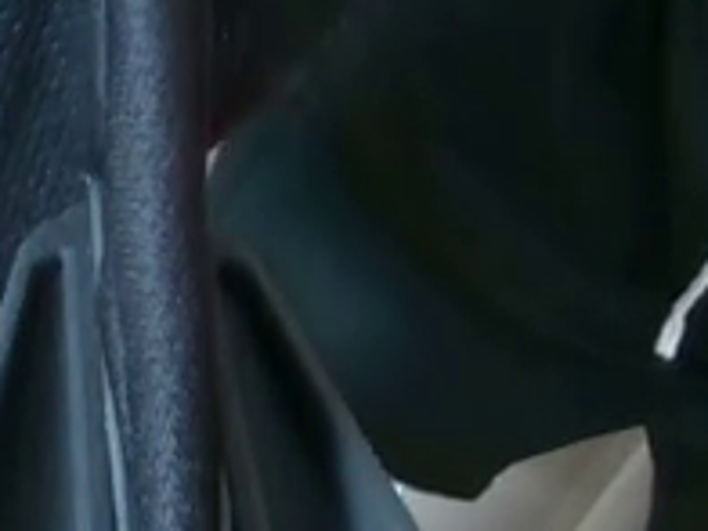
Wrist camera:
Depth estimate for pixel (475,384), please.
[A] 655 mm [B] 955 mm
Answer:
A
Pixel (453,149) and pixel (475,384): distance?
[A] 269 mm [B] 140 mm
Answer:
B
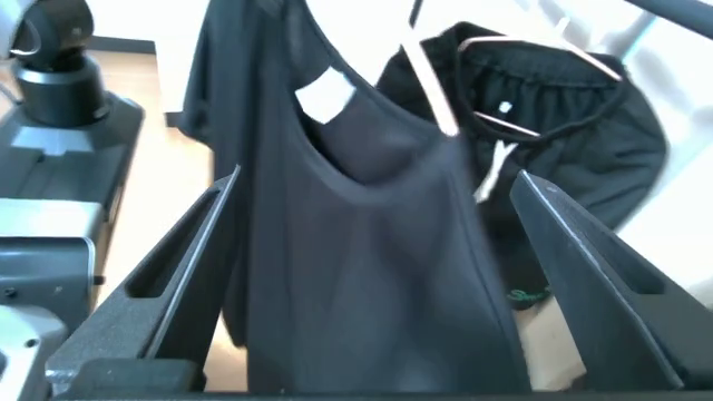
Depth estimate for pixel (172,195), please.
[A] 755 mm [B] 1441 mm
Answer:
B
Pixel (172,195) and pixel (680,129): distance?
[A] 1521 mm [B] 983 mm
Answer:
A
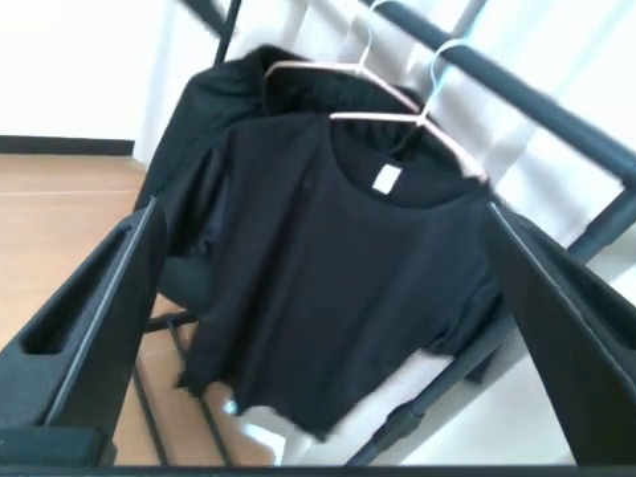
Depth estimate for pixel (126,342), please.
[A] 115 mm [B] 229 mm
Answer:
A
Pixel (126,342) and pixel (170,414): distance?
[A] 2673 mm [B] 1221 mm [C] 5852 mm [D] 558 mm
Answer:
B
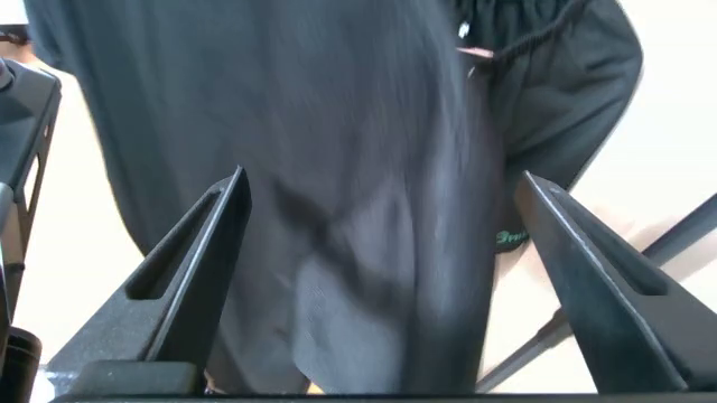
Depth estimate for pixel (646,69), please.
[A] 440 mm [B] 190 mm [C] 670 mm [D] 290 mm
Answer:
A
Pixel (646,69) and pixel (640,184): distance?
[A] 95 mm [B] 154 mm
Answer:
B
